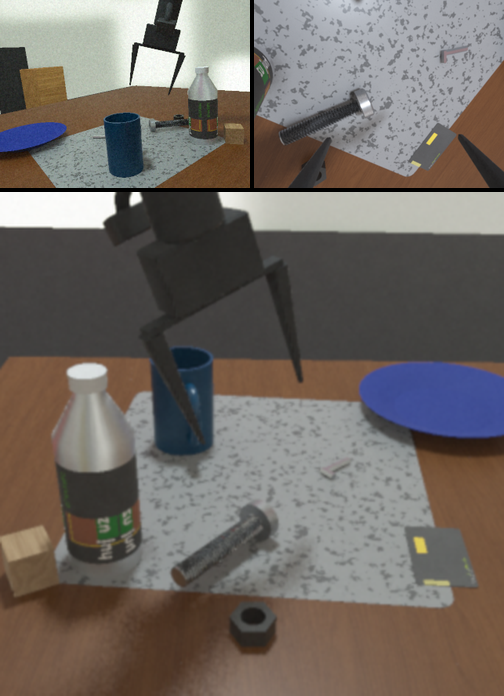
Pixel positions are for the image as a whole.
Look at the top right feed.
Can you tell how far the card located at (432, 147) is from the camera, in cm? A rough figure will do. Around 36 cm.
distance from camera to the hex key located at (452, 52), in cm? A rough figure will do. Estimated at 30 cm.
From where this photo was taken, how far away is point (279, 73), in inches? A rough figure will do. 10 in, roughly.
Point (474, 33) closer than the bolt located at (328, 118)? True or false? False
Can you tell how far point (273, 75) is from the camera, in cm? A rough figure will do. Approximately 24 cm.
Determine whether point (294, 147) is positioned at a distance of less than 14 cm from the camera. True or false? False
